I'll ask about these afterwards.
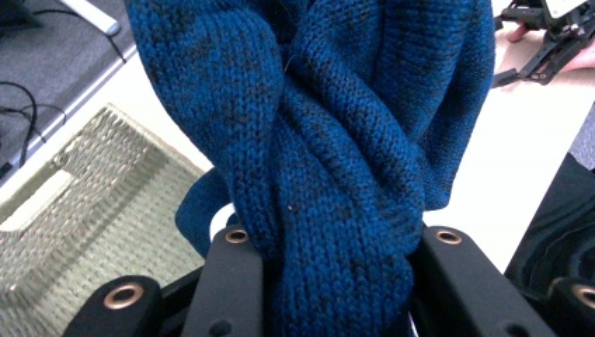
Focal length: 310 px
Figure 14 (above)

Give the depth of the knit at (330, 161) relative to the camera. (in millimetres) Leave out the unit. 72
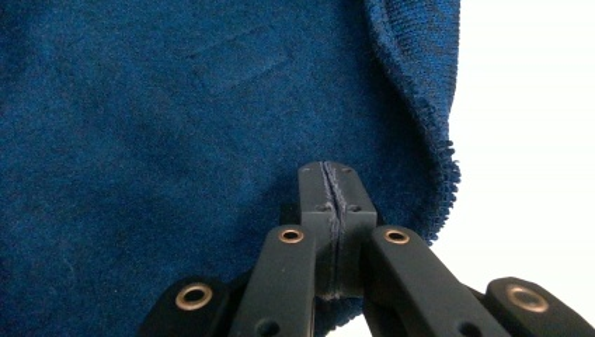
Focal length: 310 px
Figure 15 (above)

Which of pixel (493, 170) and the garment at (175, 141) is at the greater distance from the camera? pixel (493, 170)
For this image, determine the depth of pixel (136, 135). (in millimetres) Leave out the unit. 94
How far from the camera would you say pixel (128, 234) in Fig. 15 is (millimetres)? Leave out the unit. 94
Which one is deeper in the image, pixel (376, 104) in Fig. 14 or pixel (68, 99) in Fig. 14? pixel (68, 99) in Fig. 14
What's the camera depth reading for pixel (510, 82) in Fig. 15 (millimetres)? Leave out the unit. 151
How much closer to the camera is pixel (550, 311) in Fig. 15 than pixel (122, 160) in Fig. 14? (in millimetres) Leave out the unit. 341
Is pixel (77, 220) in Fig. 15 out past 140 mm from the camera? no
